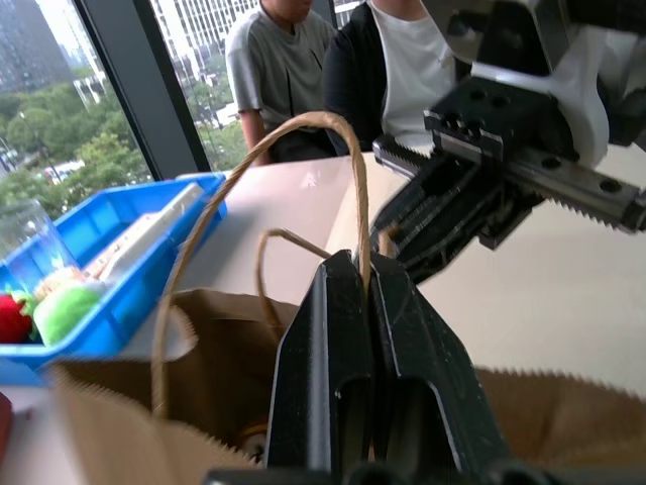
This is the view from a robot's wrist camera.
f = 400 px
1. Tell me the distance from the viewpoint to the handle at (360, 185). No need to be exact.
The camera sees the handle at (360, 185) at a depth of 3 inches.
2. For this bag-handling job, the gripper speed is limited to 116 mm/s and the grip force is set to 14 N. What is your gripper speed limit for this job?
Your gripper speed limit is 116 mm/s.
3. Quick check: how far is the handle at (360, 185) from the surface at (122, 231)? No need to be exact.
From the handle at (360, 185) to the surface at (122, 231) it is 23 inches.
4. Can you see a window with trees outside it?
Yes, on the left.
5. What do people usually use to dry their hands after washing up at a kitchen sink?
A towel
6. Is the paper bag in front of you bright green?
No, the paper bag is brown.
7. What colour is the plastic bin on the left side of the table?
The plastic bin is blue.
